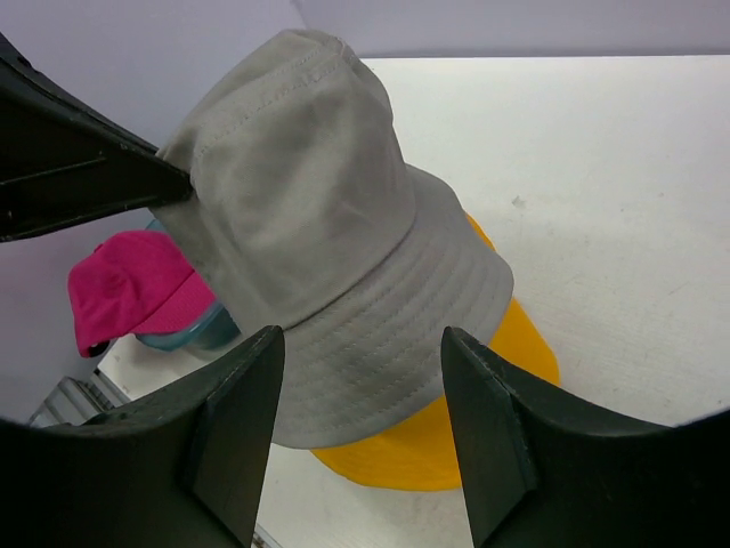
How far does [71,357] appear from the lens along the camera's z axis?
69.6 cm

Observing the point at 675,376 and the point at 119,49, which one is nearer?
the point at 675,376

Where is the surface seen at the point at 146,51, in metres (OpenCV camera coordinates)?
(-0.320, -0.326, 0.657)

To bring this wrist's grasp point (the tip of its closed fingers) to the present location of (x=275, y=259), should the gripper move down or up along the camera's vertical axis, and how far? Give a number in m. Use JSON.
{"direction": "up", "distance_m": 0.024}

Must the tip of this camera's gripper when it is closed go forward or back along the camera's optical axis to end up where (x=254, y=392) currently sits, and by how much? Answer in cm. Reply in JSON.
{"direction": "back", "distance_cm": 3.7}

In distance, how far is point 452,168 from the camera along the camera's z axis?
0.597 meters

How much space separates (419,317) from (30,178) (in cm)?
17.1

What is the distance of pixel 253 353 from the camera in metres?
0.115

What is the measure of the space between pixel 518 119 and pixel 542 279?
25.2 centimetres

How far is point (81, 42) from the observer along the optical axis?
23.37 inches

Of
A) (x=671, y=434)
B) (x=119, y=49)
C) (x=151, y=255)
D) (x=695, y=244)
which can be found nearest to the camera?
(x=671, y=434)

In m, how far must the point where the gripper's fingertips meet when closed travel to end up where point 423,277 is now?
0.051

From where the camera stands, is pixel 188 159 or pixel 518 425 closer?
pixel 518 425

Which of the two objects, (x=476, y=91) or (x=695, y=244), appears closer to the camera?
(x=695, y=244)

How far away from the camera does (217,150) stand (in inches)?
6.95

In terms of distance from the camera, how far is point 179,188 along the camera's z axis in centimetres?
20.5

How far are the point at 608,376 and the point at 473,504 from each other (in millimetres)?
340

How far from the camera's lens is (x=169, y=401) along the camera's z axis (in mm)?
83

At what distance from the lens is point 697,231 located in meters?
0.420

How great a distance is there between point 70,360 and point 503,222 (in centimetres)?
67.3

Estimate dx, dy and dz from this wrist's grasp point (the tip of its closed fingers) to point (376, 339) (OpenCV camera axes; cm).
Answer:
(0.9, 0.8, 2.7)

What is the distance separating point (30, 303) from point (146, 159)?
0.585 m

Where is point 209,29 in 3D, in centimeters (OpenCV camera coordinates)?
(-24.8, -39.3, 71.8)

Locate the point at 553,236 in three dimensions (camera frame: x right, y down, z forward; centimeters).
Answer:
(20.5, -3.8, 48.0)

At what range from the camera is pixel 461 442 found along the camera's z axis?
0.117m

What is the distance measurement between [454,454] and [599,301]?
0.762 ft

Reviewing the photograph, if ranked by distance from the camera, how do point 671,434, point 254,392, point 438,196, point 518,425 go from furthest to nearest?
1. point 438,196
2. point 254,392
3. point 518,425
4. point 671,434
